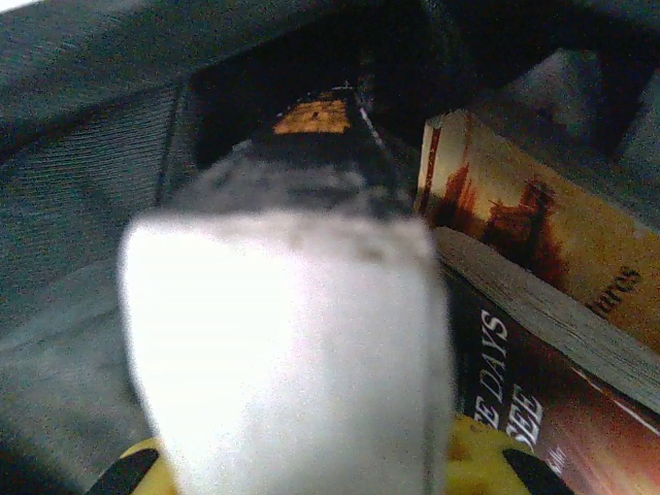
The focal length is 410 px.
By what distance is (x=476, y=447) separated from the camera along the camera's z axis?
0.234ft

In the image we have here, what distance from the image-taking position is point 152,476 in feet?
0.213

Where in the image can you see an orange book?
(516, 217)

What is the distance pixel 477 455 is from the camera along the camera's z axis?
70 millimetres

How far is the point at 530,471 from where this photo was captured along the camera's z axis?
2.60 inches

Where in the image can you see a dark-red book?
(527, 413)
